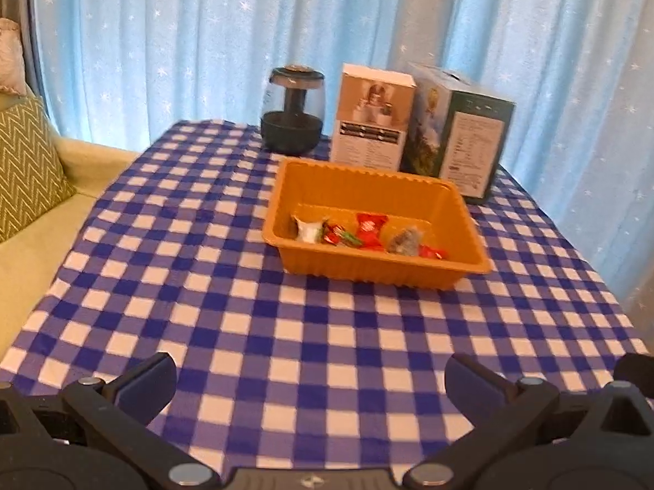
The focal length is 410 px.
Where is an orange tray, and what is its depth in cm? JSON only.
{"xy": [308, 190], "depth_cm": 62.3}
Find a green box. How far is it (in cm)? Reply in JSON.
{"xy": [458, 124], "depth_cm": 63.5}
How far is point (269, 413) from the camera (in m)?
0.348
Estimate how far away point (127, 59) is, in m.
1.105
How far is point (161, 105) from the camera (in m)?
1.145
